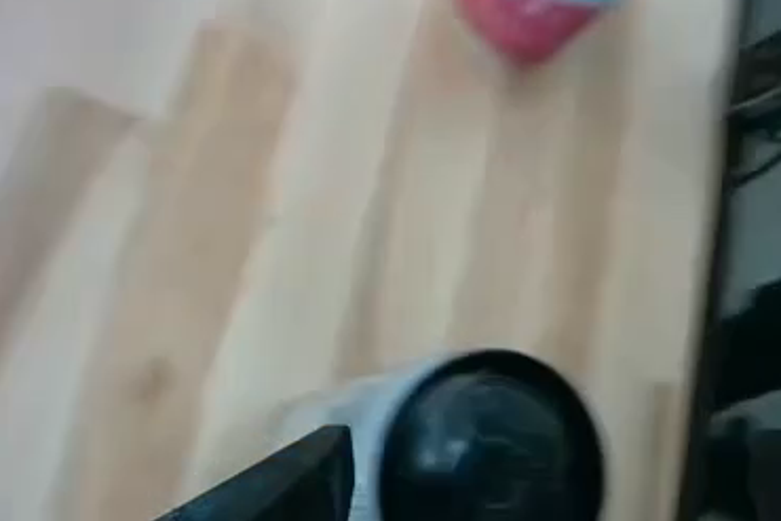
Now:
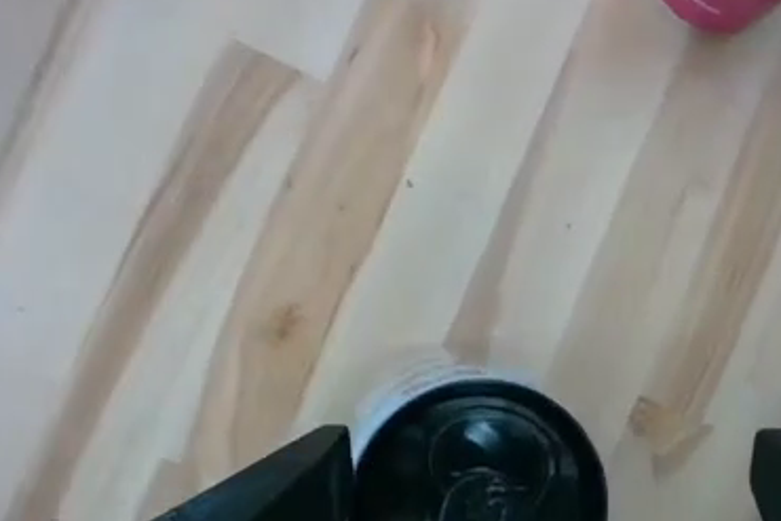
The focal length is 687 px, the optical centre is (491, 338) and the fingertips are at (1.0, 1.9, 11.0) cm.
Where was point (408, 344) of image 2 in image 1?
[292, 387]
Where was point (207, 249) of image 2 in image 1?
[51, 308]
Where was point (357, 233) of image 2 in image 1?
[221, 275]
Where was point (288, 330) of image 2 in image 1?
[157, 386]
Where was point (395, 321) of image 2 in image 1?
[275, 367]
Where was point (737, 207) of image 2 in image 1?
[572, 220]
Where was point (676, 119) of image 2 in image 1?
[504, 145]
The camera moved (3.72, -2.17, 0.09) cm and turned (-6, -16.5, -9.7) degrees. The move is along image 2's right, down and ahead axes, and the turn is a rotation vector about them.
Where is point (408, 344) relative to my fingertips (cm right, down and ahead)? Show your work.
In image 1: (292, 387)
Lens distortion: small
Corrected for the turn = (292, 387) rotated by (6, 16.5, 9.7) degrees = (495, 298)
Parallax in x = 495 - 408 = 87 px
Pixels from centre = 495 - 491 = 4 px
Depth = (focal length * move right - pixels from centre * move ahead) / parallax = (687 * 3.72 - 4 * 0.09) / 87 = (2555.64 - 0.36) / 87 = 2555.28 / 87 = 29.4 cm
Right of the camera = (x - centre x) * depth / focal length = (408 - 491) * 29.4 / 687 = -3.6 cm
Down from the camera = (y - centre y) * depth / focal length = (344 - 338) * 29.4 / 687 = 0.3 cm
Offset = (right, down, depth) - fingertips = (-3.6, 0.3, 29.4) - (1.0, 1.9, 11.0) = (-4.6, -1.6, 18.4) cm
Between the fingers? no
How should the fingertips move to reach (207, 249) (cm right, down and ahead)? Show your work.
In image 1: (51, 308)
Lens distortion: small
Corrected for the turn = (51, 308) rotated by (6, 16.5, 9.7) degrees = (303, 193)
Parallax in x = 303 - 207 = 96 px
Pixels from centre = 303 - 491 = -188 px
Depth = (focal length * move right - pixels from centre * move ahead) / parallax = (687 * 3.72 - (-188) * 0.09) / 96 = (2555.64 - (-16.92)) / 96 = 2572.56 / 96 = 26.8 cm
Right of the camera = (x - centre x) * depth / focal length = (207 - 491) * 26.8 / 687 = -11.1 cm
Down from the camera = (y - centre y) * depth / focal length = (249 - 338) * 26.8 / 687 = -3.5 cm
Offset = (right, down, depth) - fingertips = (-11.1, -3.5, 26.8) - (1.0, 1.9, 11.0) = (-12.1, -5.4, 15.8) cm
Between the fingers? no
